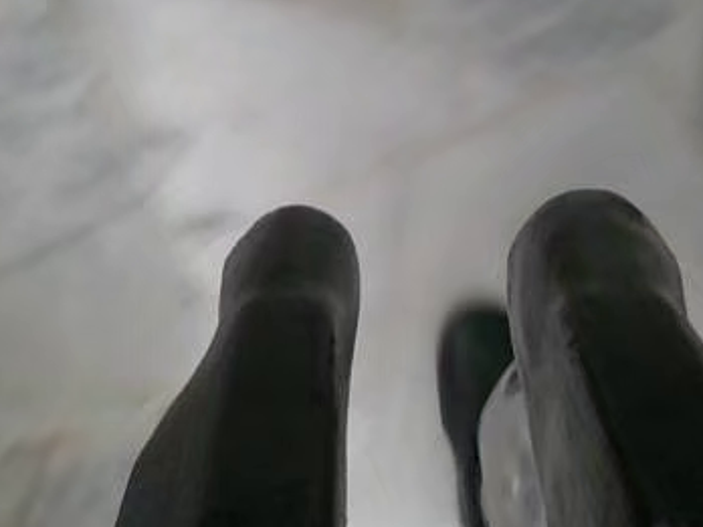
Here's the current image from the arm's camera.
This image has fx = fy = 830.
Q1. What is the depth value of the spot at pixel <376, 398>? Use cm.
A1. 62.2 cm

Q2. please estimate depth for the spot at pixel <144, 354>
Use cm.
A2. 63.9 cm

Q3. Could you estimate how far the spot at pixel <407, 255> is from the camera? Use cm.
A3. 60.4 cm

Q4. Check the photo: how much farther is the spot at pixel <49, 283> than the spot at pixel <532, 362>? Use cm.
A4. 54.3 cm

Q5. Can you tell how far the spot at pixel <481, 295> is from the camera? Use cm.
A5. 60.5 cm

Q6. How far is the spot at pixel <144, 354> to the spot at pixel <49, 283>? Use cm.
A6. 9.1 cm

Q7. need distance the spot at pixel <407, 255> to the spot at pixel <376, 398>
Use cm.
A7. 11.1 cm

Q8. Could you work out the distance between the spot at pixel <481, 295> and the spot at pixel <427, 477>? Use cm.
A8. 14.5 cm

